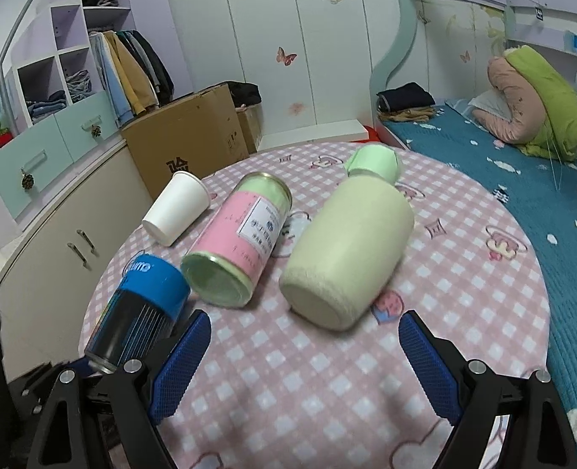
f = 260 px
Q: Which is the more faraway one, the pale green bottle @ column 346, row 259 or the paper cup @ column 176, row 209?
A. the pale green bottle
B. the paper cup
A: B. the paper cup
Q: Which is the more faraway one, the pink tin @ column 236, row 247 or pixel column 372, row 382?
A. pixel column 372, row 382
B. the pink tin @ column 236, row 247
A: B. the pink tin @ column 236, row 247
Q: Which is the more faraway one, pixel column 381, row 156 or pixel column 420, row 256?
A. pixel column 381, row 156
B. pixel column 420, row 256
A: A. pixel column 381, row 156
